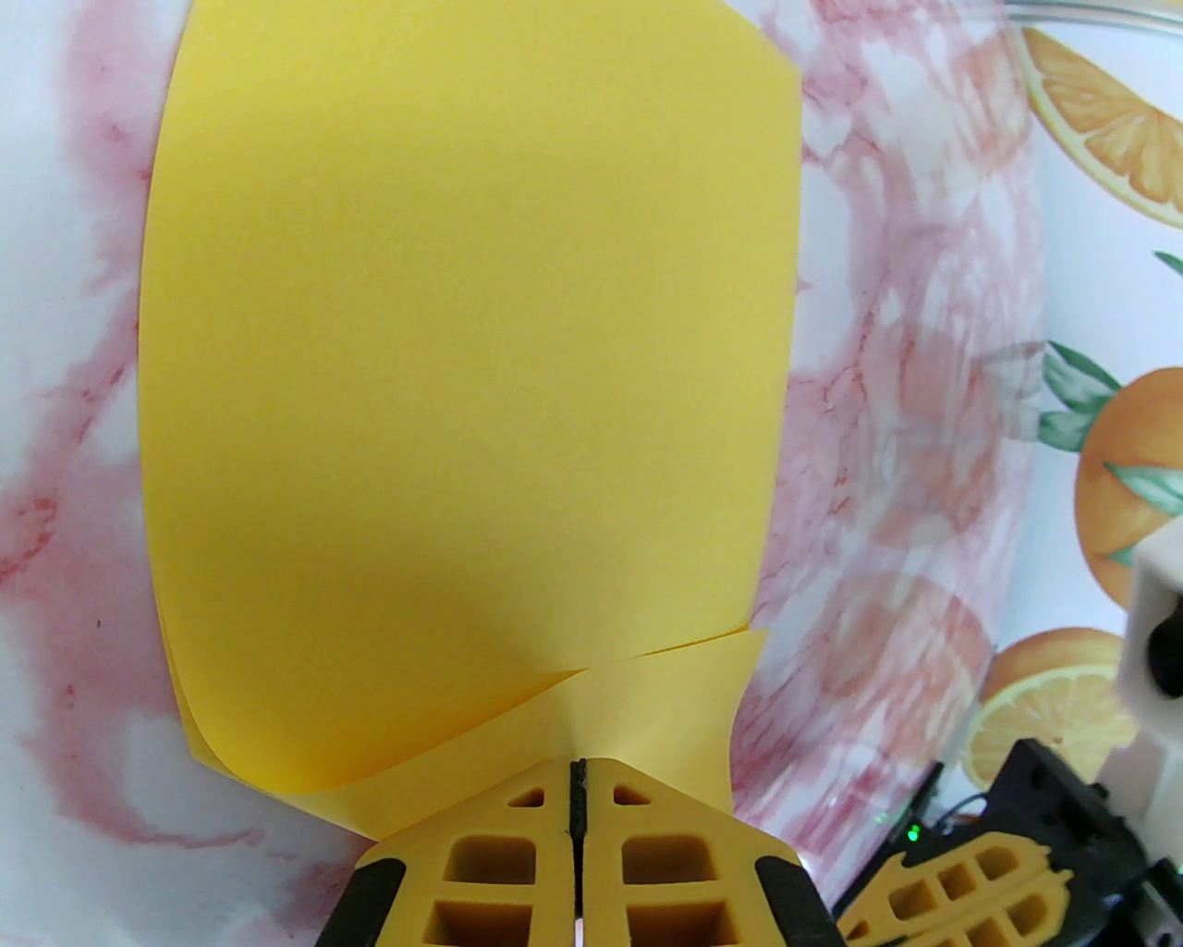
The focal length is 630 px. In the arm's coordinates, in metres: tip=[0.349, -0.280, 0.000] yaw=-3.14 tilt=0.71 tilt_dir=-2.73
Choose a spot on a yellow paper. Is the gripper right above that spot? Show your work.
Yellow paper: pixel (466, 303)
Spot straight below the gripper: (539, 765)
Gap right in the picture ≈ -0.014 m
Gap up in the picture ≈ 0.069 m
Picture right, in the arm's axes = (cos(yaw), sin(yaw)) = (cos(-3.14), sin(-3.14)) = (-1.000, -0.002)
Picture up, in the arm's axes = (-sin(yaw), cos(yaw)) = (0.002, -1.000)
Move = gap right * picture right + gap up * picture up = -0.014 * (-1.000, -0.002) + 0.069 * (0.002, -1.000) = (0.014, -0.069) m
Target = tip + move = (0.349, -0.280) + (0.014, -0.069) = (0.363, -0.349) m
Distance to move = sqrt(0.014^2 + (-0.069)^2) = 0.070 m
Lined up (within 0.02 m)? 0.070 >= 0.02, so no
